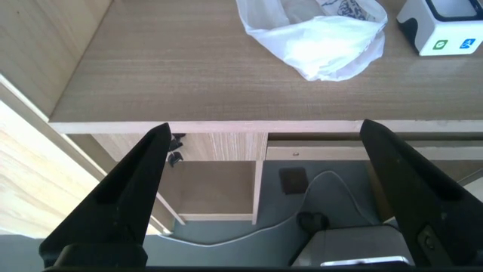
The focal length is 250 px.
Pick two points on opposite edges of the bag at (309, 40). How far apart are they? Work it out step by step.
True size: about 20.9 cm
Edges: (256, 40), (384, 40)
Size in the image = 384 - 256 = 128 px
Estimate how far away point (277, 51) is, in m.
0.382
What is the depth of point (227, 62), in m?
0.424
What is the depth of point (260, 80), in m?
0.401
